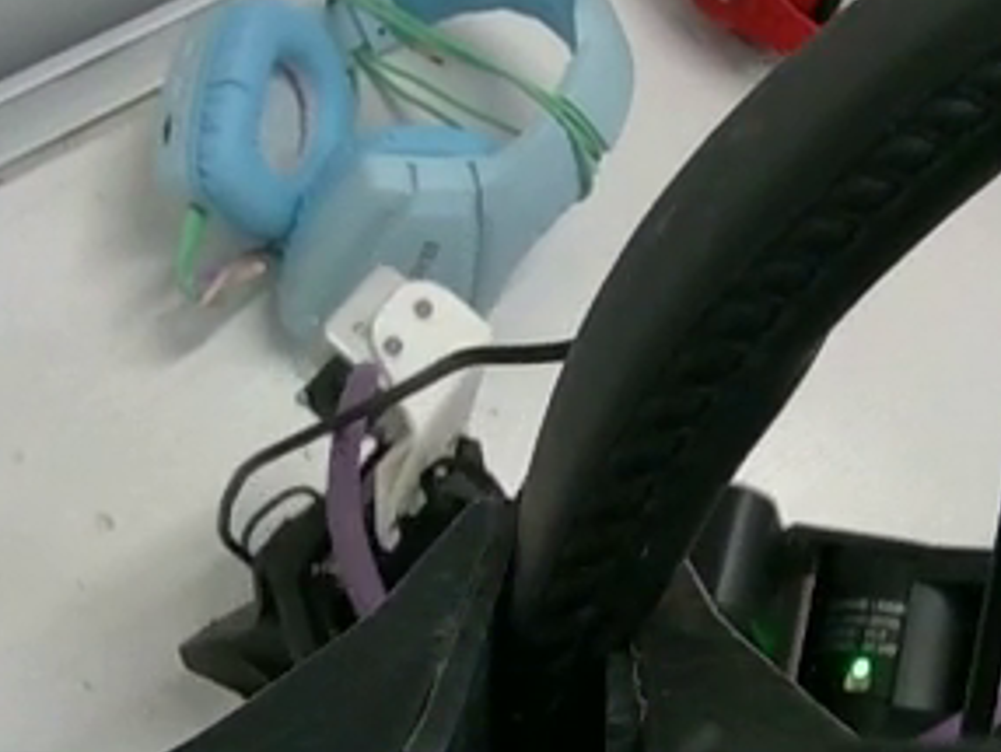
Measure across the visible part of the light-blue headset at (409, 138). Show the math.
Real size ≈ 19.1 cm
Endpoints: (204, 206), (630, 67)
Size in pixels = √((630 - 204)² + (206 - 67)²) = 448 px
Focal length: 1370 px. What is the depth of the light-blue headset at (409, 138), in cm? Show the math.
Distance = focal length × real size / size in pixels = 1370 × 19.1 / 448 = 58.4 cm
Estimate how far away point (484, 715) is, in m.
0.107
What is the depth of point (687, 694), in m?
0.092
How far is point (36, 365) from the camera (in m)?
0.593
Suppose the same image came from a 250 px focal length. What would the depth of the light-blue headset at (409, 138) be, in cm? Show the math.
Distance = focal length × real size / size in pixels = 250 × 19.1 / 448 = 10.7 cm
